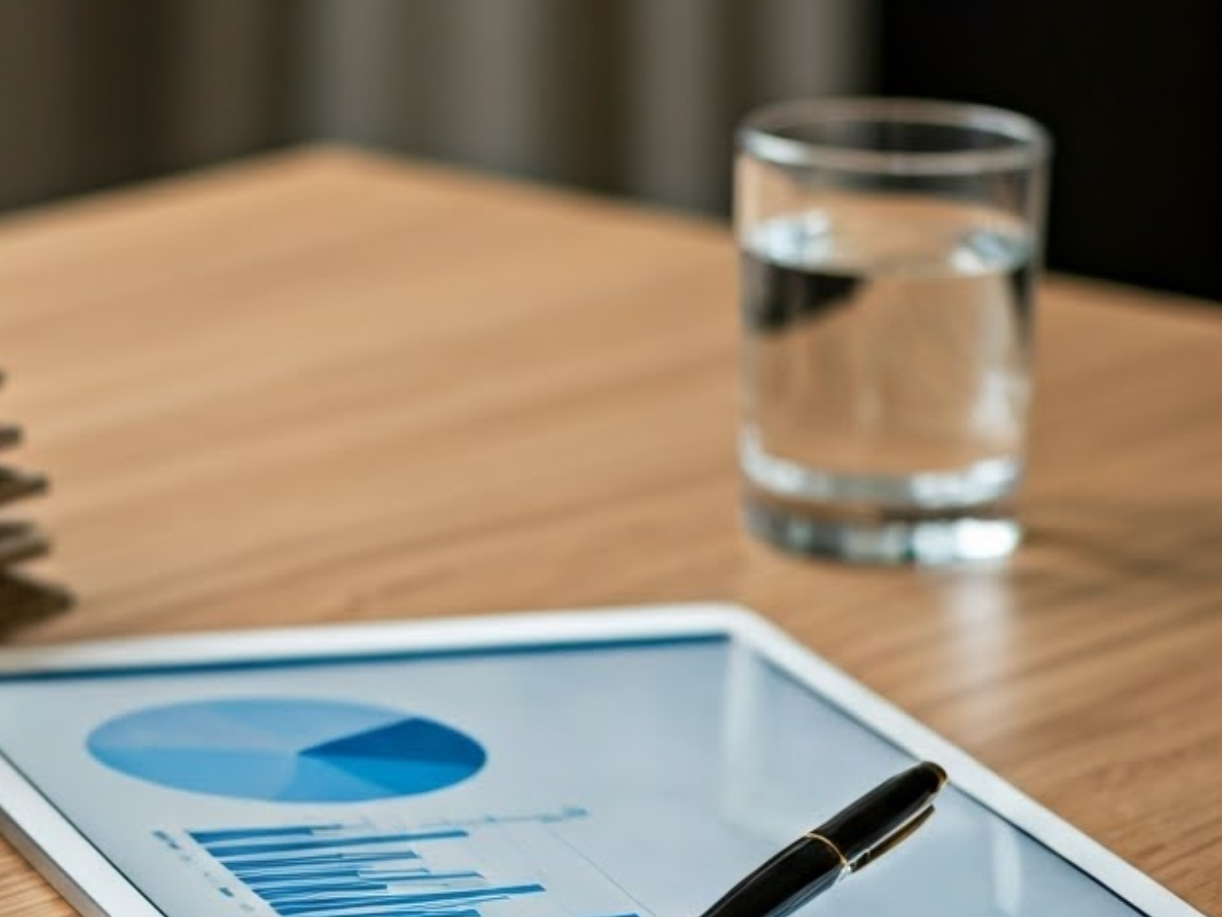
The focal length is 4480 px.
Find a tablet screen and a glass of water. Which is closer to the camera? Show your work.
Tablet screen: at (503, 812), depth ≈ 88.4 cm
Glass of water: at (886, 322), depth ≈ 102.7 cm
Comparison: 88.4 < 102.7
Closer to the camera: tablet screen
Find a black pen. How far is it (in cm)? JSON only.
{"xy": [812, 863], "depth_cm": 83.5}
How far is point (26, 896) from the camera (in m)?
0.86
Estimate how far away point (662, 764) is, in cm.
90.8
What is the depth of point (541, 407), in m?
1.16
